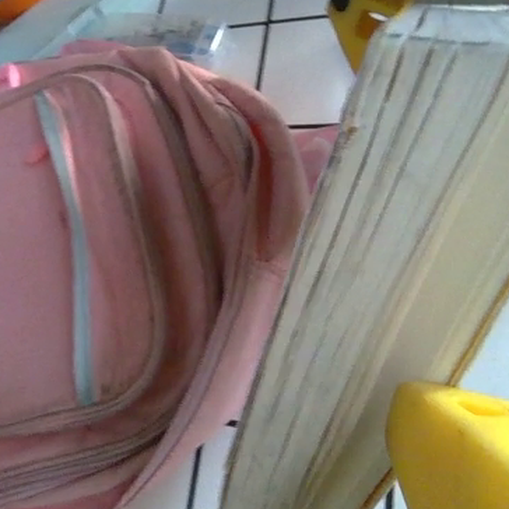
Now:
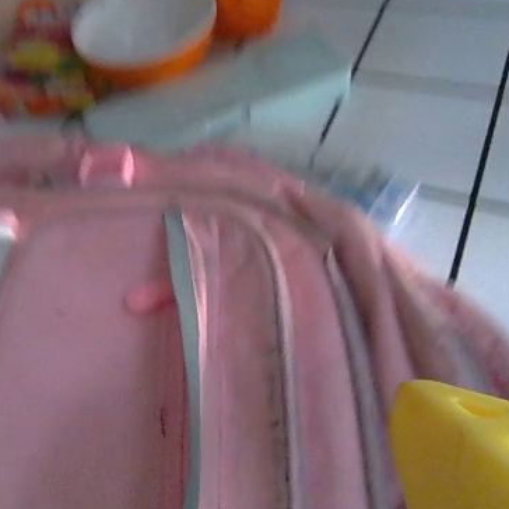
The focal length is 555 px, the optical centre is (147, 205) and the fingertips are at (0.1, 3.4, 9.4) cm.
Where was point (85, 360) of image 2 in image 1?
[9, 205]
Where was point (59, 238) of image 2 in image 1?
out of view
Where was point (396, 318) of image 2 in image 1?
[193, 107]
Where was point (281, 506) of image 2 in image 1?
[134, 237]
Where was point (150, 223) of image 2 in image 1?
[27, 105]
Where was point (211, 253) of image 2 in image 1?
[69, 109]
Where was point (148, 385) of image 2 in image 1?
[49, 203]
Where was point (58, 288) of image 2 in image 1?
out of view
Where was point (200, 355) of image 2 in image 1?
[70, 171]
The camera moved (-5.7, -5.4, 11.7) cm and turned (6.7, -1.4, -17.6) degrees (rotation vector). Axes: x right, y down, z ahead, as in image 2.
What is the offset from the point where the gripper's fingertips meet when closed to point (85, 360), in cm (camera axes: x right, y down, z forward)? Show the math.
Same point in image 1: (9, 205)
Lens distortion: small
Corrected for the turn = (9, 205) rotated by (-6.7, 1.4, 17.6) degrees = (19, 229)
Parallax in y = 229 − 360 = -131 px
Pixels from centre = 229 − 205 = 24 px
Depth = (focal length × move down − pixels from centre × move ahead) / parallax = (555 × (-5.4) − 24 × 11.7) / (-131) = (-2997 − 280.8) / (-131) = -3277.8 / (-131) = 25.0 cm
Right of the camera = (x − centre x) × depth / focal length = (85 − 147) × 25.0 / 555 = -2.8 cm
Down from the camera = (y − centre y) × depth / focal length = (360 − 205) × 25.0 / 555 = 7.0 cm
From the fingertips = (right, down, depth) − fingertips = (-2.8, 7.0, 25.0) − (0.1, 3.4, 9.4) = (-2.9, 3.6, 15.6) cm
If I closed now, would that point be between the fingertips? no
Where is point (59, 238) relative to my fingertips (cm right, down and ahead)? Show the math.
Same point in image 1: out of view, so can't triangulate
Depth by eye ≈ 29.6 cm
Right of the camera = (x − centre x) × depth / focal length = (59 − 147) × 29.6 / 555 = -4.7 cm
Down from the camera = (y − centre y) × depth / focal length = (238 − 205) × 29.6 / 555 = 1.8 cm
From the fingertips = (right, down, depth) − fingertips = (-4.7, 1.8, 29.6) − (0.1, 3.4, 9.4) = (-4.8, -1.6, 20.2) cm
If I closed now, would that point be between the fingertips? no
